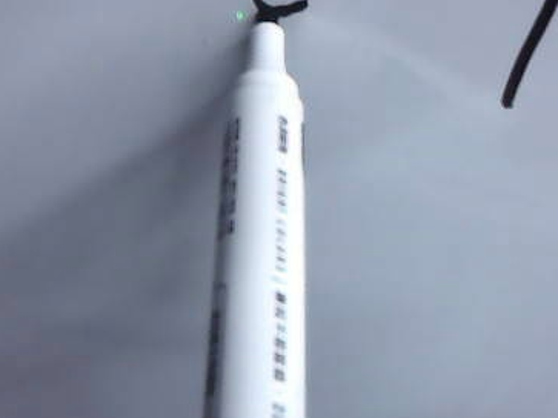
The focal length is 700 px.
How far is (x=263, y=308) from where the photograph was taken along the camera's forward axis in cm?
10.1

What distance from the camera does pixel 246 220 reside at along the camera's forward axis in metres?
0.11

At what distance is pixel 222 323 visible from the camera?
0.10m

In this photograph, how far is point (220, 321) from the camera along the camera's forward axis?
0.332 feet

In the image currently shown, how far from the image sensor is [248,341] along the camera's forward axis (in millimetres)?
97
